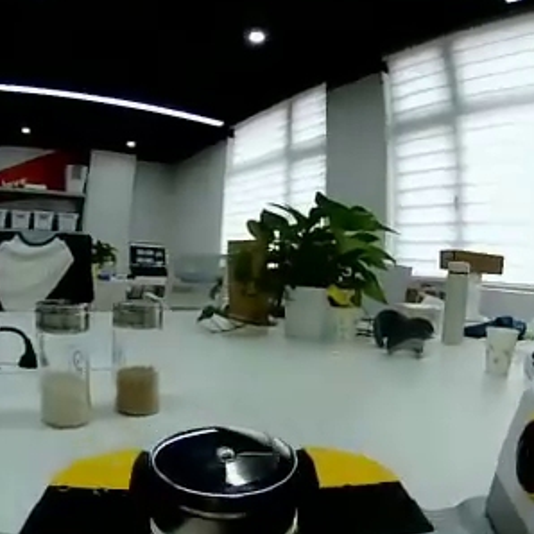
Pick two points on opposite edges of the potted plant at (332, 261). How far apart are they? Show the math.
Real span: about 29.8 cm
Endpoints: (266, 282), (383, 246)
Span in the image = sqrt((383 - 266)^2 + (282 - 246)^2) = 122 px
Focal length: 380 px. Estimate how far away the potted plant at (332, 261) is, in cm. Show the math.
Depth = focal length * real span / span in the image = 380 * 29.8 / 122 = 92.8 cm
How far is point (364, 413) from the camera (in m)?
0.420
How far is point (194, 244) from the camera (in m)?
5.020
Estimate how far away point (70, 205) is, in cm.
475.1
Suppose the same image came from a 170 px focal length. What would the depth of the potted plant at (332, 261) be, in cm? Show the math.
Depth = focal length * real span / span in the image = 170 * 29.8 / 122 = 41.5 cm
